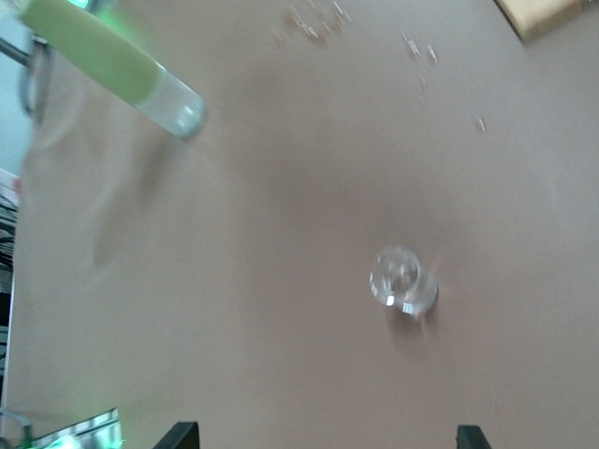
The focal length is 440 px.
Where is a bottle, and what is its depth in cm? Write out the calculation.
Position in the image: (110, 62)
Opposite edges: (93, 79), (126, 35)
Apparent span = √((126 − 93)² + (79 − 35)²) = 55 px
Physical span ≈ 7.2 cm
Depth = focal length × physical span / apparent span = 440 × 7.2 / 55 = 57.6 cm
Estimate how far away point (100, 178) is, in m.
0.75
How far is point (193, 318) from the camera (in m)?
0.56
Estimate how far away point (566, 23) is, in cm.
44.1
